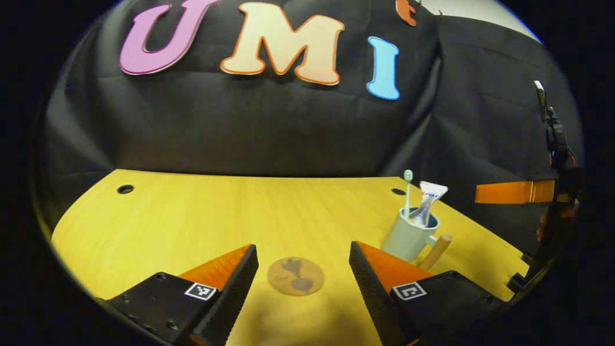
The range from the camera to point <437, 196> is 226 millimetres.
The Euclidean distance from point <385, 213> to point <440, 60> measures 880 millimetres.
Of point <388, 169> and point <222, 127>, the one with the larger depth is point <388, 169>.
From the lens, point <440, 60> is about 581 millimetres away.
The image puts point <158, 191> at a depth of 347 millimetres.
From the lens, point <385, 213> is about 451 millimetres away.
